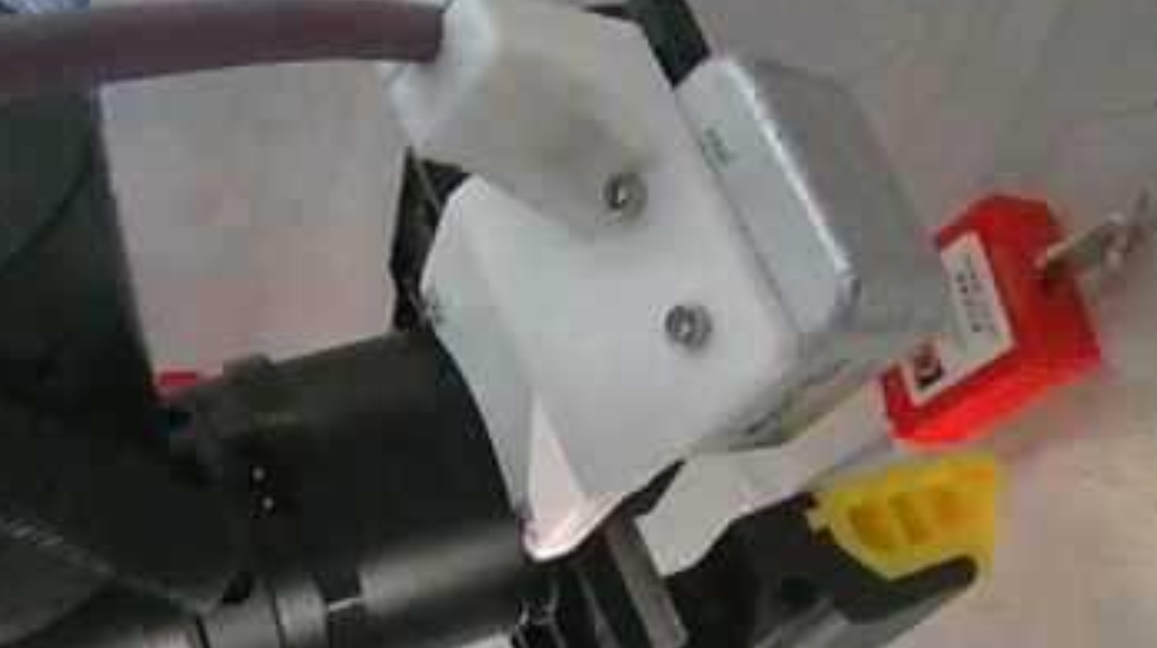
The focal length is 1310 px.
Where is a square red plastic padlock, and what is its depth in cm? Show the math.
Position in the image: (1019, 333)
Edges: (944, 233), (1004, 413)
Span in pixels = √((1004 − 944)² + (413 − 233)²) = 190 px
True span ≈ 4.0 cm
Depth = focal length × true span / span in pixels = 1310 × 4.0 / 190 = 27.6 cm
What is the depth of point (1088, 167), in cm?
27.5
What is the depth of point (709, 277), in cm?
15.9
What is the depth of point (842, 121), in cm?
17.0
